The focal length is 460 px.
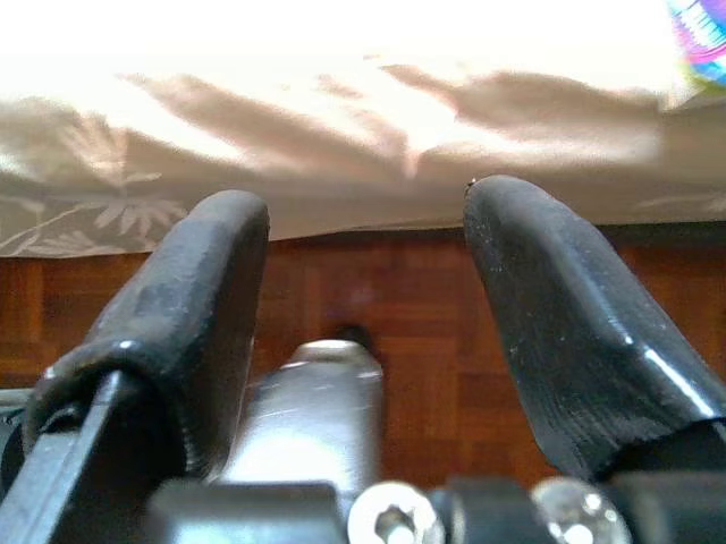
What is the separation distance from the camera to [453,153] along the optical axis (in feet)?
1.006

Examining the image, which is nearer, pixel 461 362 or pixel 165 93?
pixel 165 93

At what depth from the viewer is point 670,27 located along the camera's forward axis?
272 mm

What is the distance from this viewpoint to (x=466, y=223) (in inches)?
3.93

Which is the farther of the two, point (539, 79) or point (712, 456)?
point (539, 79)

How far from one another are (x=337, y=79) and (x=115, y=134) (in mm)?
154

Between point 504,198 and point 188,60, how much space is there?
272 millimetres

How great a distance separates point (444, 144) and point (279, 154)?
4.47 inches

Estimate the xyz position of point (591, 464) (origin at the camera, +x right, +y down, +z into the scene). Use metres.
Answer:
(0.032, 0.027, 0.062)

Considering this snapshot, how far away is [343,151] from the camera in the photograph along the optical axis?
31.0cm

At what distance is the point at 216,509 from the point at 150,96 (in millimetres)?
305

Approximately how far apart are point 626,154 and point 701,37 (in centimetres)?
7.6

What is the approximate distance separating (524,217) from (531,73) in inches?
9.81

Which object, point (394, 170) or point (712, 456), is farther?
point (394, 170)

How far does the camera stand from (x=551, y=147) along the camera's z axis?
0.301 meters

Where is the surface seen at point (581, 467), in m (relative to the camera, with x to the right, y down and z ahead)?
(0.031, 0.028, 0.063)

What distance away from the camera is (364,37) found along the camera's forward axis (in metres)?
0.281

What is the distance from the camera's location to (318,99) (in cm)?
29.1

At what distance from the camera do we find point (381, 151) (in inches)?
12.13

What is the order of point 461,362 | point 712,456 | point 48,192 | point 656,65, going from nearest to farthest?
1. point 712,456
2. point 656,65
3. point 48,192
4. point 461,362

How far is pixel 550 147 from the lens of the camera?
30.1 centimetres

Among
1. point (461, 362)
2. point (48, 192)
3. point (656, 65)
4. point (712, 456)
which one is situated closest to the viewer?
point (712, 456)

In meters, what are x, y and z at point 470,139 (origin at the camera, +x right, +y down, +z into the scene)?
(0.074, -0.087, 0.301)
